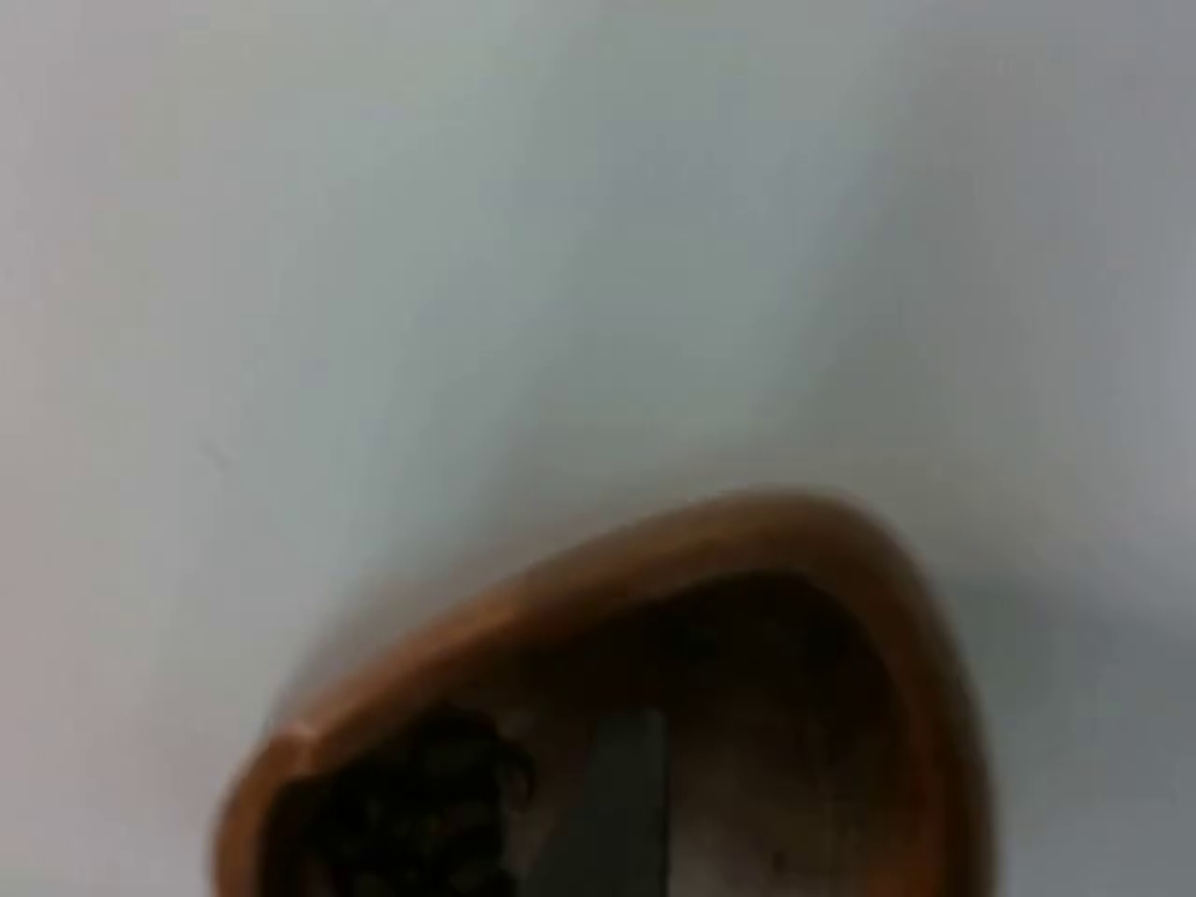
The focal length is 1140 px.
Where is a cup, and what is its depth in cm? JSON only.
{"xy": [806, 544], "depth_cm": 15.8}
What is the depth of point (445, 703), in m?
0.158
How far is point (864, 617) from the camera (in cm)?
15.7
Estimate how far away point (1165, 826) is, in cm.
15.9
